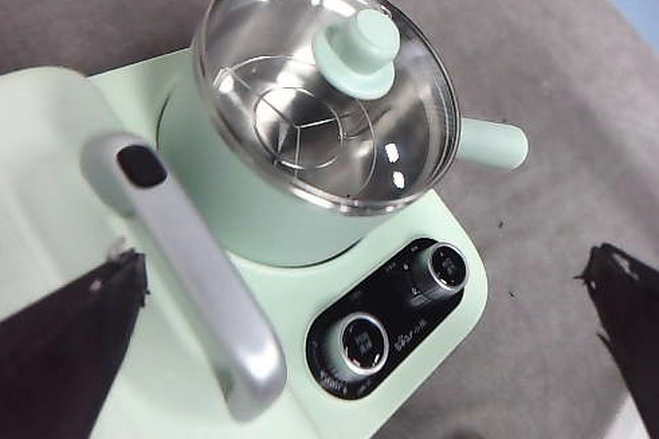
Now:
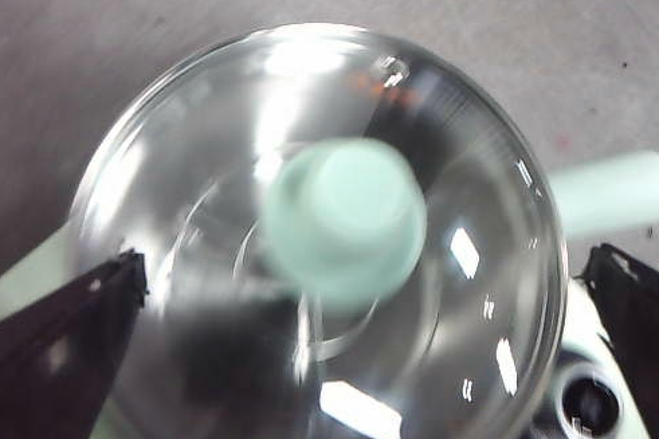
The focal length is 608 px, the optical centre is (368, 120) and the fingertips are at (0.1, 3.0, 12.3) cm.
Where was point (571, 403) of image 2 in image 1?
[436, 260]
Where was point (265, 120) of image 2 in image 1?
[299, 28]
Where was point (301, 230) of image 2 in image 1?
[335, 50]
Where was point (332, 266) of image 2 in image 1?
[349, 71]
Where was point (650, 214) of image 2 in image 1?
[507, 158]
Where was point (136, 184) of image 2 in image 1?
[229, 22]
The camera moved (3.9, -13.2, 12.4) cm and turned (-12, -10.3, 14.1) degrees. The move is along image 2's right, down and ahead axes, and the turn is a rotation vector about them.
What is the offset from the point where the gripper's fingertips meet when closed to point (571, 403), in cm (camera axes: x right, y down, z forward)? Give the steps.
Match in image 1: (436, 260)
Lens distortion: small
Without the rotation = (436, 260) rotated by (12, 10.3, -14.1) degrees = (564, 100)
Disparity in y = 100 - 403 = -303 px
Pixels from centre = 100 - 120 = -20 px
Depth = (focal length × move down - pixels from centre × move ahead) / disparity = (608 × (-13.2) - (-20) × 12.4) / (-303) = (-8025.6 - (-248)) / (-303) = -7777.6 / (-303) = 25.7 cm
Right of the camera = (x - centre x) × depth / focal length = (571 - 368) × 25.7 / 608 = 8.6 cm
Down from the camera = (y - centre y) × depth / focal length = (403 - 120) × 25.7 / 608 = 12.0 cm
Offset = (right, down, depth) - fingertips = (8.6, 12.0, 25.7) - (0.1, 3.0, 12.3) = (8.5, 9.0, 13.4) cm
Between the fingers? no
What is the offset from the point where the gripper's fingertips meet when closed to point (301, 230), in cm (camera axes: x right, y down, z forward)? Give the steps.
Match in image 1: (335, 50)
Lens distortion: small
Without the rotation = (335, 50) rotated by (12, 10.3, -14.1) degrees = (412, -87)
Disparity in y = -87 - 230 = -317 px
Pixels from centre = -87 - 120 = -207 px
Depth = (focal length × move down - pixels from centre × move ahead) / disparity = (608 × (-13.2) - (-207) × 12.4) / (-317) = (-8025.6 - (-2566.8)) / (-317) = -5458.8 / (-317) = 17.2 cm
Right of the camera = (x - centre x) × depth / focal length = (301 - 368) × 17.2 / 608 = -1.9 cm
Down from the camera = (y - centre y) × depth / focal length = (230 - 120) × 17.2 / 608 = 3.1 cm
Offset = (right, down, depth) - fingertips = (-1.9, 3.1, 17.2) - (0.1, 3.0, 12.3) = (-2.0, 0.1, 4.9) cm
Between the fingers? no
